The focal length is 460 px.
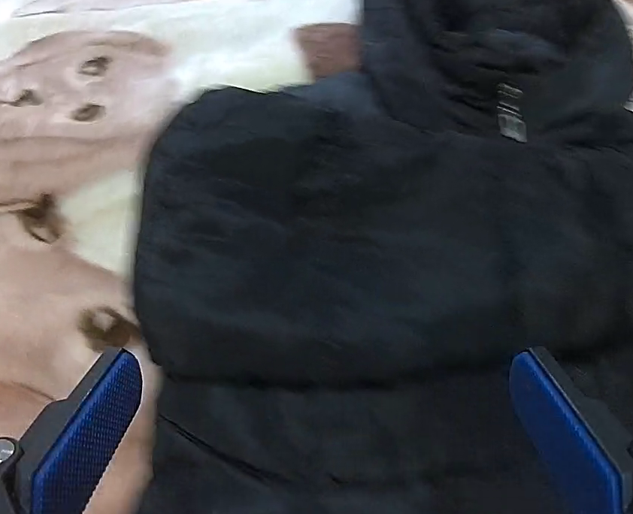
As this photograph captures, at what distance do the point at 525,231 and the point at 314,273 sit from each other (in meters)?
0.118

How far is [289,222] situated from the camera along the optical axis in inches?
9.20

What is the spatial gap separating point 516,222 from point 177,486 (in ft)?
0.716

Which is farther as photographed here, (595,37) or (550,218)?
(595,37)

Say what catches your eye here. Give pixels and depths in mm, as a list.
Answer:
- black hooded jacket [409, 234]: 234 mm

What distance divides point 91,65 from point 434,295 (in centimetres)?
37.5

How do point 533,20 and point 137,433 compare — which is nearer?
point 137,433

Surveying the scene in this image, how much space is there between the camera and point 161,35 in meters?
0.416

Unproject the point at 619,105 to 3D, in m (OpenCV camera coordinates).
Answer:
(0.256, -0.123, 0.315)

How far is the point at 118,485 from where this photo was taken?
20.2 cm

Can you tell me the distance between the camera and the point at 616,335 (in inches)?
9.10

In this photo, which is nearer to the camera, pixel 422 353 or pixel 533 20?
pixel 422 353

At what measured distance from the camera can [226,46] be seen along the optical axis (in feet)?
1.338

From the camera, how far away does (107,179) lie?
1.001 feet

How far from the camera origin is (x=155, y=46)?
0.404 m

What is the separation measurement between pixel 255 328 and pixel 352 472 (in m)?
0.079

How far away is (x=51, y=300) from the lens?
9.95 inches

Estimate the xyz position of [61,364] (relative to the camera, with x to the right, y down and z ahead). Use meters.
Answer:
(-0.146, 0.064, 0.232)
